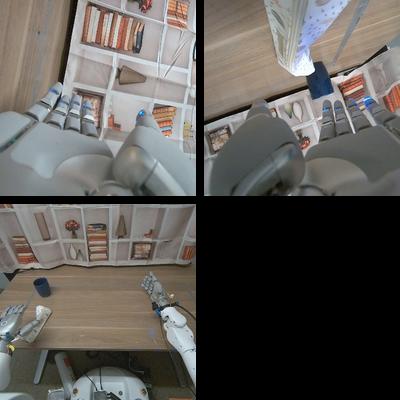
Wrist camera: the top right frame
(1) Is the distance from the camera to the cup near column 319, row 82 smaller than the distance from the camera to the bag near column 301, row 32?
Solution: Nope.
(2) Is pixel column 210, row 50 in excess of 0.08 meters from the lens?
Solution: Yep.
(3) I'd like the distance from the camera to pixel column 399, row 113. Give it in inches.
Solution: 27.1 inches.
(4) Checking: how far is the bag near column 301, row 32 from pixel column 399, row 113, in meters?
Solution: 0.839 meters.
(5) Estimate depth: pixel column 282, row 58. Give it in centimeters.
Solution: 21.5 centimeters.
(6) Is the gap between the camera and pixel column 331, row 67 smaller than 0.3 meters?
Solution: Nope.
